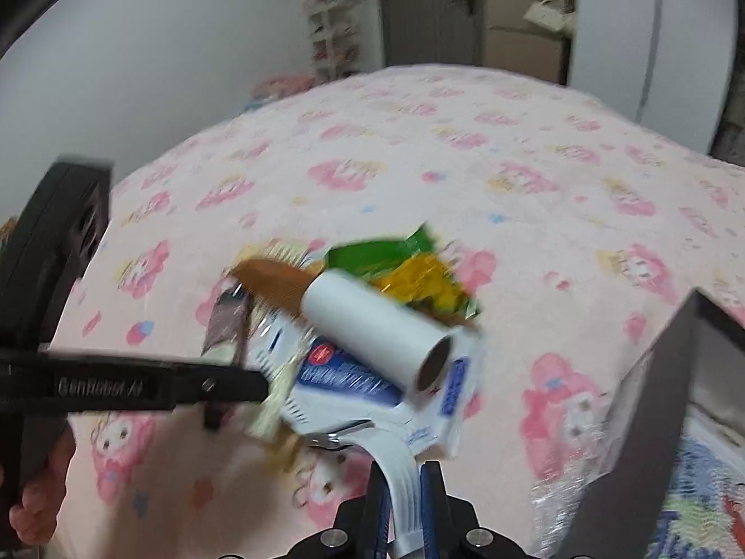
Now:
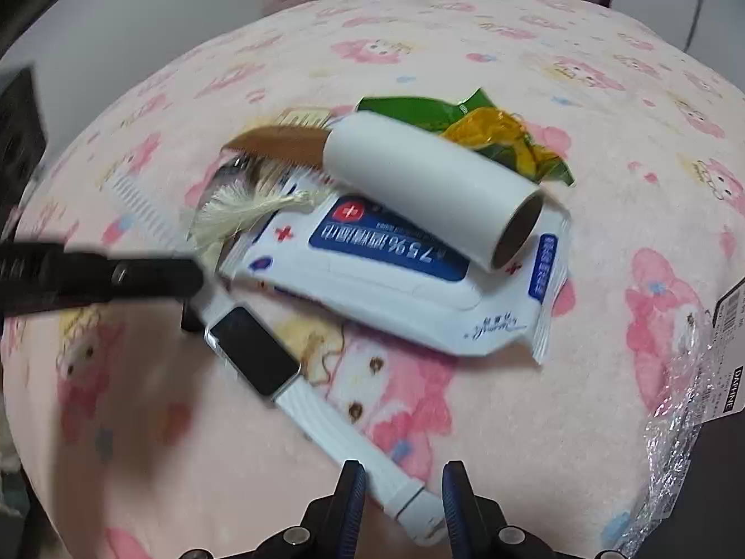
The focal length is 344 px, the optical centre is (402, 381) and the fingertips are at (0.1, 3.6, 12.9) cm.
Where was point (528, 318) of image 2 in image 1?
[439, 430]
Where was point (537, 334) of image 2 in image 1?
[451, 437]
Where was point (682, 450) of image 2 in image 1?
[569, 506]
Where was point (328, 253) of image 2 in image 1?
[307, 391]
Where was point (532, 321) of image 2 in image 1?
[443, 431]
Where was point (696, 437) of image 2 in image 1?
[582, 495]
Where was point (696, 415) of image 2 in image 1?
[582, 478]
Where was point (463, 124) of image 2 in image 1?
[400, 275]
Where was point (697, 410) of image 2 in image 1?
[584, 475]
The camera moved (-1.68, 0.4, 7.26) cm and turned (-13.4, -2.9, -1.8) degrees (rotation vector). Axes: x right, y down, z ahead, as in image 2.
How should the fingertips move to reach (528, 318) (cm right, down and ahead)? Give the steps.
In image 1: (439, 430)
Lens distortion: too large to triangulate
Depth by eye ~ 12.5 cm
Right of the camera ~ 4.9 cm
Down from the camera ~ -2.4 cm
Offset = (right, down, depth) - fingertips = (4.9, -2.4, 12.5) - (0.1, 3.6, 12.9) = (4.8, -6.0, -0.4) cm
Between the fingers? no
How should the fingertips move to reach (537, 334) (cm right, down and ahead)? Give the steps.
In image 1: (451, 437)
Lens distortion: too large to triangulate
Depth by eye ~ 12.8 cm
Right of the camera ~ 5.4 cm
Down from the camera ~ -1.9 cm
Offset = (right, down, depth) - fingertips = (5.4, -1.9, 12.8) - (0.1, 3.6, 12.9) = (5.3, -5.5, -0.1) cm
Between the fingers? no
